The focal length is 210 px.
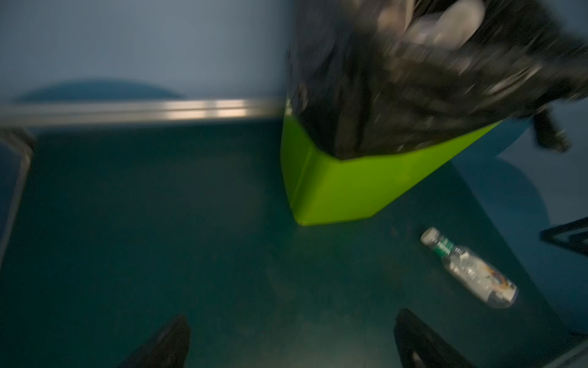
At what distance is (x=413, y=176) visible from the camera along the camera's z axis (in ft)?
1.137

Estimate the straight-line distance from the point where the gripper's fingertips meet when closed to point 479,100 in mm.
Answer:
250

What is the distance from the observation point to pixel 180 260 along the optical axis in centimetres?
40.7

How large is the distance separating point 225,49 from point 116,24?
7.35 inches

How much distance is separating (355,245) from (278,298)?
0.703ft

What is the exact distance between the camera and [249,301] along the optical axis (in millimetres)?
399

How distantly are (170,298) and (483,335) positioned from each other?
67.0 cm

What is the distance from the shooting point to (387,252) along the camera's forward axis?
0.504 meters

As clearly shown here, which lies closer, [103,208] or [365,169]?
[365,169]

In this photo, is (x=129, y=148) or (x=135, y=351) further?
(x=129, y=148)

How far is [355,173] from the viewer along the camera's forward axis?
302 mm

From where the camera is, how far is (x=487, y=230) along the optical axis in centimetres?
60.1

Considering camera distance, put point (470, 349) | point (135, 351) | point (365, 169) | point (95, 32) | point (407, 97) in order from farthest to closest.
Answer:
1. point (470, 349)
2. point (95, 32)
3. point (135, 351)
4. point (365, 169)
5. point (407, 97)

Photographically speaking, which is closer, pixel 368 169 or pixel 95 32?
pixel 368 169

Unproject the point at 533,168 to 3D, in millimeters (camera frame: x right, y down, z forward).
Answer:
(635, -77, 536)

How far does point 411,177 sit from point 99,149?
0.668 m

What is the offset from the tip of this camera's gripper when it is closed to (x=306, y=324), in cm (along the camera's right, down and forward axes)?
(3.2, 17.6, 30.6)

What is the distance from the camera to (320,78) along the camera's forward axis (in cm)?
22.6

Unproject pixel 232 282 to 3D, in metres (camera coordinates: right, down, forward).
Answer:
(-0.114, 0.153, 0.408)

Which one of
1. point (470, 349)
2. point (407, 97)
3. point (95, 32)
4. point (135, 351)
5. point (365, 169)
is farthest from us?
point (470, 349)

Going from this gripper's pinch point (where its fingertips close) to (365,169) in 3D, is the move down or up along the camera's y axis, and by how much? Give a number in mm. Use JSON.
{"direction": "up", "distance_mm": 91}

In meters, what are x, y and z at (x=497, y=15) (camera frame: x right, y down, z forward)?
(0.282, -0.235, 0.281)

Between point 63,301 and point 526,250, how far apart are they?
41.63 inches

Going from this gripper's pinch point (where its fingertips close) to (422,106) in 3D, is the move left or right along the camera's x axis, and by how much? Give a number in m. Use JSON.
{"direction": "right", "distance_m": 0.128}

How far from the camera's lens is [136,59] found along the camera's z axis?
16.59 inches

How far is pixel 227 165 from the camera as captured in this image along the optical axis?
52.9 cm

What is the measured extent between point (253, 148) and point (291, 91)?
11.41 inches
